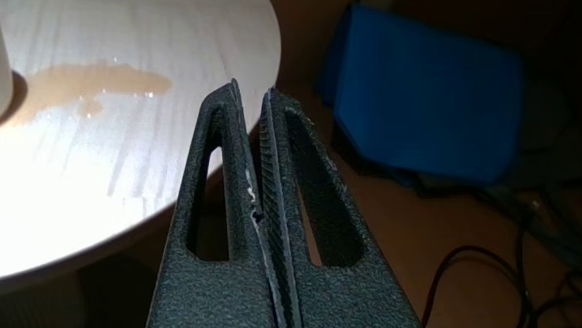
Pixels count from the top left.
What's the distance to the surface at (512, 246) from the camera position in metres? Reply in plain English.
The camera is 0.785 metres from the surface at (512, 246).
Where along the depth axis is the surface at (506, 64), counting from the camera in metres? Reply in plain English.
Its depth is about 0.865 metres.
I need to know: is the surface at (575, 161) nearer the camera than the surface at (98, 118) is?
No.
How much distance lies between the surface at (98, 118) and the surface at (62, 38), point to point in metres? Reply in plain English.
The distance is about 0.120 metres.
